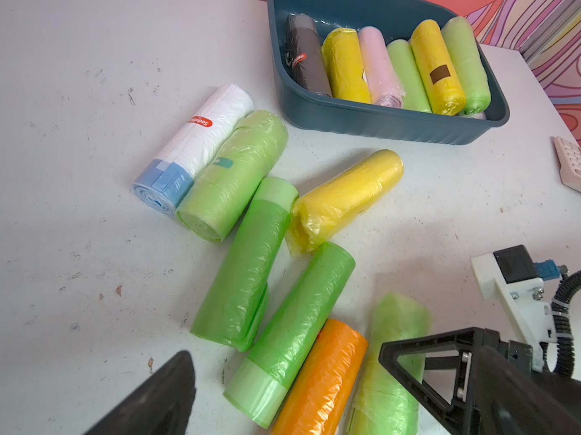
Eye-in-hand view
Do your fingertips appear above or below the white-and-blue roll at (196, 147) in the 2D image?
In the 2D image, the fingertips are below the white-and-blue roll at (196, 147).
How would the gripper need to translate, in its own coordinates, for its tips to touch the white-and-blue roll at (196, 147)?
I'd say 5 inches left, 1 inch up and 8 inches forward.
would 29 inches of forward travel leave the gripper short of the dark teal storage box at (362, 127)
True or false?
False.
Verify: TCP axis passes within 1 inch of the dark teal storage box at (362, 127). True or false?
False.
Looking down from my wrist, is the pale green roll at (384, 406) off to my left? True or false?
False.
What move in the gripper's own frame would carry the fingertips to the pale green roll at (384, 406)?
Measured from the fingertips in gripper coordinates, the pale green roll at (384, 406) lies 2 inches right, 6 inches down and 3 inches forward.
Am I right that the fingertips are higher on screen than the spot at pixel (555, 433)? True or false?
True.
